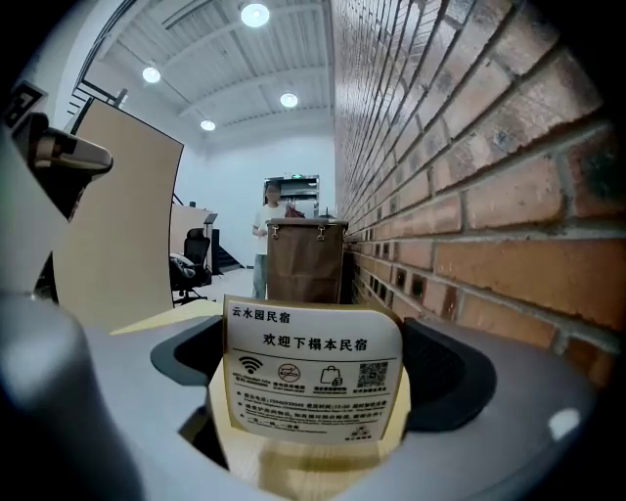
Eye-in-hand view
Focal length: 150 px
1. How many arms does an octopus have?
An octopus has eight arms.
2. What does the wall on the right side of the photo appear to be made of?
Brick and mortar
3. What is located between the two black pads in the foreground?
A sign with Chinese text
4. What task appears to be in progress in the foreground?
A printed sign appears to be being gripped or positioned.
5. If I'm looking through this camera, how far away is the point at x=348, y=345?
Approximately 2.9 in
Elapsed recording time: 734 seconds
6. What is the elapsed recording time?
The elapsed recording time is 734 seconds.
